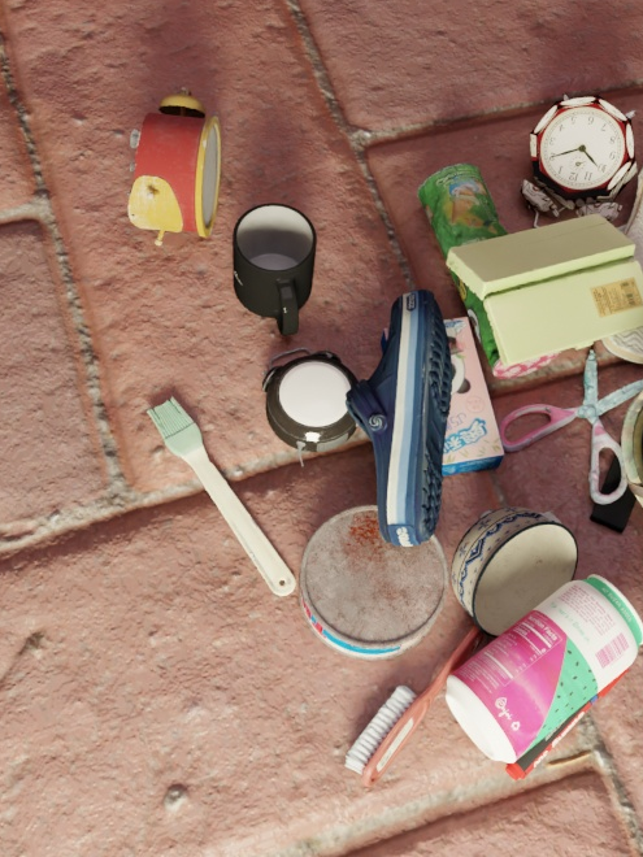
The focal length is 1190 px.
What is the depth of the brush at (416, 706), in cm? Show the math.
Edges: (476, 626), (359, 775)
Real size across the view ≈ 16.3 cm
Size in the image = √((476 - 359)² + (775 - 626)²) = 189 px
Distance from the camera = focal length · real size / size in the image = 1190 · 16.3 / 189 = 102.6 cm
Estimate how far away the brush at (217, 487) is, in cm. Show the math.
Edges: (159, 404), (295, 590)
Real size across the view ≈ 21.0 cm
Size in the image = √((295 - 159)² + (590 - 404)²) = 230 px
Distance from the camera = focal length · real size / size in the image = 1190 · 21.0 / 230 = 108.7 cm
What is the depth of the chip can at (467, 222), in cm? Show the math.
Edges: (444, 167), (528, 373)
Real size across the view ≈ 22.4 cm
Size in the image = √((528 - 444)² + (373 - 167)²) = 222 px
Distance from the camera = focal length · real size / size in the image = 1190 · 22.4 / 222 = 120.1 cm
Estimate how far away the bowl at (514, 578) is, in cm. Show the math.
Edges: (458, 600), (560, 521)
Real size across the view ≈ 11.3 cm
Size in the image = √((560 - 458)² + (600 - 521)²) = 129 px
Distance from the camera = focal length · real size / size in the image = 1190 · 11.3 / 129 = 104.2 cm
